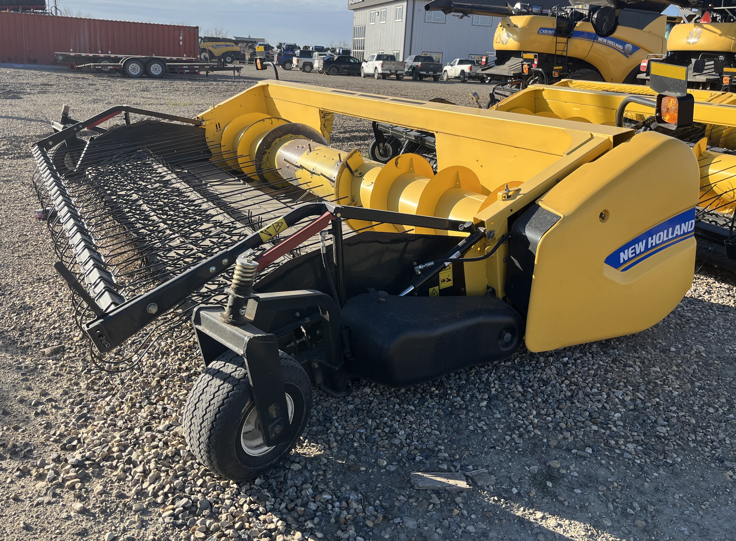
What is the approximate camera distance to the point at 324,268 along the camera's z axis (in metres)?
2.40

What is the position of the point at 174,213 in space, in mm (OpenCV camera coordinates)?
(-1088, -323, 3215)

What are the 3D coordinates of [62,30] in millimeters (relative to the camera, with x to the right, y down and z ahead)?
(-13547, -10655, 25406)

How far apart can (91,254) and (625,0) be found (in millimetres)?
7314

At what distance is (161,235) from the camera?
10.3 feet

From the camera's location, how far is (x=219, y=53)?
31219 millimetres

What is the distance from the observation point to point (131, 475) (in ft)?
6.97

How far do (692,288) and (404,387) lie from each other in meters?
2.60

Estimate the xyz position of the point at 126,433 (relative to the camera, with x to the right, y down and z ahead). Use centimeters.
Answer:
(-99, 67, 235)

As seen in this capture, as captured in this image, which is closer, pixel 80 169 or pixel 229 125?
pixel 80 169

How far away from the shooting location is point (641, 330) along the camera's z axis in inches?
115

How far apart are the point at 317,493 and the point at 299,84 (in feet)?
13.3

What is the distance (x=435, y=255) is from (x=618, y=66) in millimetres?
8650

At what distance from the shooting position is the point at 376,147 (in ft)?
20.5

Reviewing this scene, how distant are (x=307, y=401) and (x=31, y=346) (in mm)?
1810

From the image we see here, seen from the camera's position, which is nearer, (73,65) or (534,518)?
(534,518)

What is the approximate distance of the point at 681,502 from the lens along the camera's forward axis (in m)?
2.09

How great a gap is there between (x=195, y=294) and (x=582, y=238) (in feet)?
5.62

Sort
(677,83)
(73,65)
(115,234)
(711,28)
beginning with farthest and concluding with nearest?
(73,65), (711,28), (115,234), (677,83)

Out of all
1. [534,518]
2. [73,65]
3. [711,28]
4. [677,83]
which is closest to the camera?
[534,518]

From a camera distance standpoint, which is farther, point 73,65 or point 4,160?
point 73,65

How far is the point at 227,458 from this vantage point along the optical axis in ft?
6.35

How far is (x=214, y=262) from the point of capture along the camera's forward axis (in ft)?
6.64
